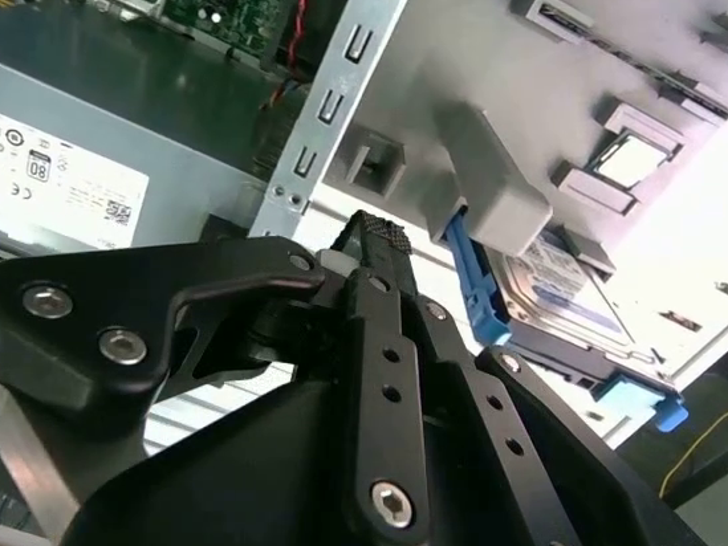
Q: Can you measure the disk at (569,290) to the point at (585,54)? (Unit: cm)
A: 14.5 cm
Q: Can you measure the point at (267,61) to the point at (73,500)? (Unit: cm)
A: 15.9 cm
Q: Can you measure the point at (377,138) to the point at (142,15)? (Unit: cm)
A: 15.4 cm
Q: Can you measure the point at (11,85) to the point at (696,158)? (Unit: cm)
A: 40.1 cm
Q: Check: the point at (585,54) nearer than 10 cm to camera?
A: No
